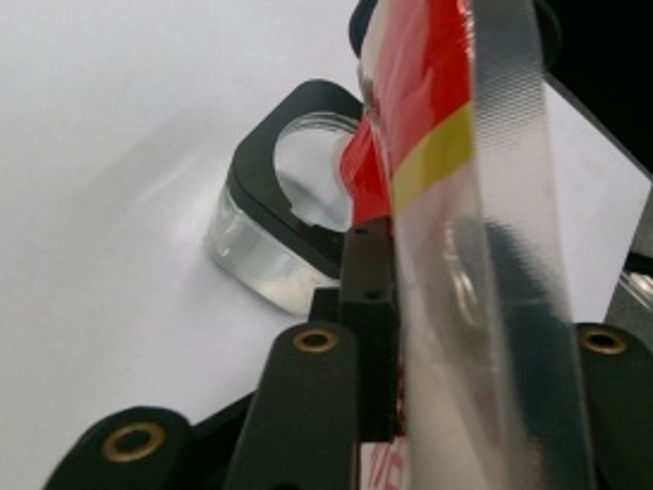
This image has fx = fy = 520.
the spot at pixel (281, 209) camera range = 200 millimetres.
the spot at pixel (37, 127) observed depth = 263 millimetres.
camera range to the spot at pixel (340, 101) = 229 millimetres.
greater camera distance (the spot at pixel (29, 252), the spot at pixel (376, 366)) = The spot at pixel (29, 252).
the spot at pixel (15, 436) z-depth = 214 millimetres.
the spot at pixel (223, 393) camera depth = 246 millimetres.
